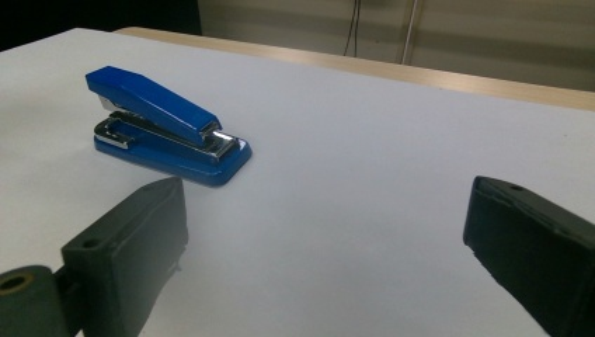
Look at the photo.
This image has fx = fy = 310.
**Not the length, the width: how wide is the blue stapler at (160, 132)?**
0.057m

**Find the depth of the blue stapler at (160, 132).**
0.232m

